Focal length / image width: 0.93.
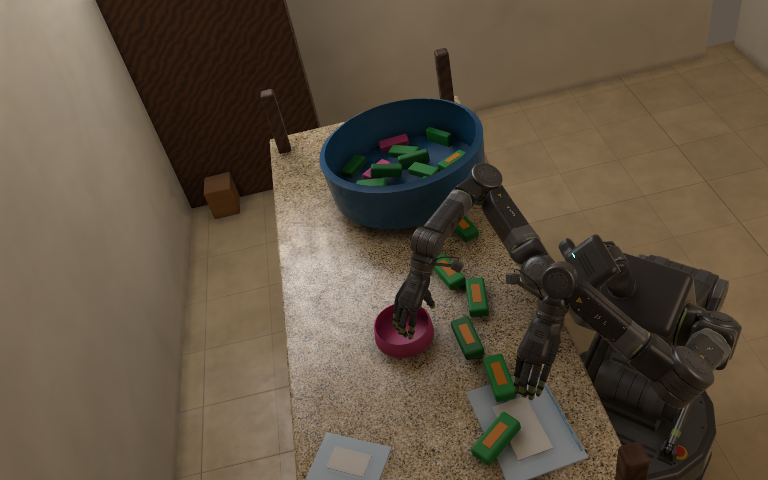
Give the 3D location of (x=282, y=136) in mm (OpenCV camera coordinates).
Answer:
(-388, -396, 2754)

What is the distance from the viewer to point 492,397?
1.84m

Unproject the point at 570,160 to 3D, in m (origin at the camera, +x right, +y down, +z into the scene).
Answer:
(0.945, -0.403, 3.651)

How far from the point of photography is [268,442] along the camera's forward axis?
8.979ft

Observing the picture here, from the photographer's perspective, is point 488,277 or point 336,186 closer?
point 488,277

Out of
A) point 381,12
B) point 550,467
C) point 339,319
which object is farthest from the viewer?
point 381,12

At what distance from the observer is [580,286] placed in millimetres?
1441

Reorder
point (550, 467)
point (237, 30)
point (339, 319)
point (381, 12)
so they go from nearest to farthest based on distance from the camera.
point (550, 467)
point (339, 319)
point (237, 30)
point (381, 12)

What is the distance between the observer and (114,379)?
2352mm

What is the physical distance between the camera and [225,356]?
3087 mm

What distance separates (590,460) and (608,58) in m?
2.90

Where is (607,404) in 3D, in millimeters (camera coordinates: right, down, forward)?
(711, 523, 2290)

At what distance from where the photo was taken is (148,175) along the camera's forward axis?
3258mm

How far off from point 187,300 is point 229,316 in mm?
262

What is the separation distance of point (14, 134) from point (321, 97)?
201.5 cm

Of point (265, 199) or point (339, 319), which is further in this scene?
point (265, 199)

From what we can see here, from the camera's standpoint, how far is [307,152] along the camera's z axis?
2781mm

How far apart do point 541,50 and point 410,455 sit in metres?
2.77

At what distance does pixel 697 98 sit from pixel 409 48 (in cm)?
156.2

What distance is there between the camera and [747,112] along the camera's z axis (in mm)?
3691

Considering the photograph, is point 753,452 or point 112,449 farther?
point 753,452

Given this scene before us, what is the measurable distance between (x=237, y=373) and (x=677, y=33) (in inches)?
117.08

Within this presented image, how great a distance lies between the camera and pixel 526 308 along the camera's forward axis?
2.04 meters
